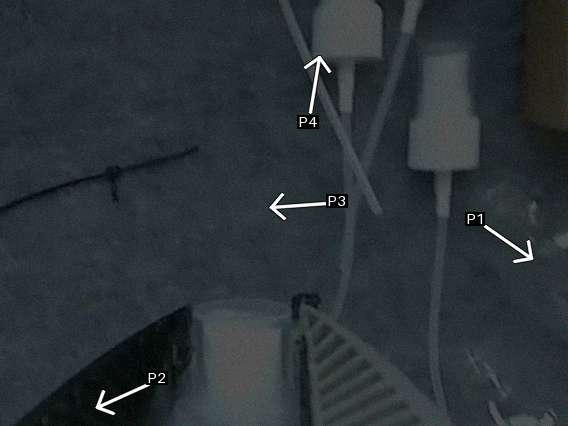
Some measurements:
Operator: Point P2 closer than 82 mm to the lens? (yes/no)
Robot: No.
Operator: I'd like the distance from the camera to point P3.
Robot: The z-distance from the camera to point P3 is 244 mm.
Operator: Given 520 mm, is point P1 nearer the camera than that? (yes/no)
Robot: Yes.
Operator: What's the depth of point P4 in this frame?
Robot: The camera is separated from point P4 by 215 mm.
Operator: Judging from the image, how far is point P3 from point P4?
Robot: The estimated distance from point P4 to point P3 is 58 mm.
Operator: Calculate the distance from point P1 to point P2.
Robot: The actual distance between point P1 and point P2 is close to 187 mm.
